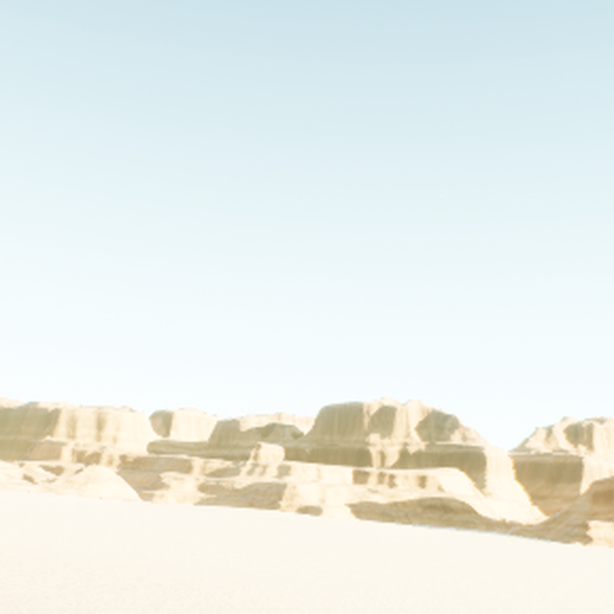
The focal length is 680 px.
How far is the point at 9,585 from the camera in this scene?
18.2 meters

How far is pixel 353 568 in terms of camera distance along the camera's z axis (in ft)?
105

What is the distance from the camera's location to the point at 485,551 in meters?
55.5

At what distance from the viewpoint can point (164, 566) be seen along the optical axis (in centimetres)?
2609

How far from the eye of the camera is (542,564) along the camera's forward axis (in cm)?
4672

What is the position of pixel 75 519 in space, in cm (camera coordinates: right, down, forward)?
(-1828, 1692, 4971)

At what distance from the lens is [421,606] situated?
2180 centimetres

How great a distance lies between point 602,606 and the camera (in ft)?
86.3

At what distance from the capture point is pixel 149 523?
52.6 meters

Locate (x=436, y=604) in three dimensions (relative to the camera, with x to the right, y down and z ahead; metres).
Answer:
(4.52, 10.55, 22.61)

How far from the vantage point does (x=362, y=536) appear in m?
61.6
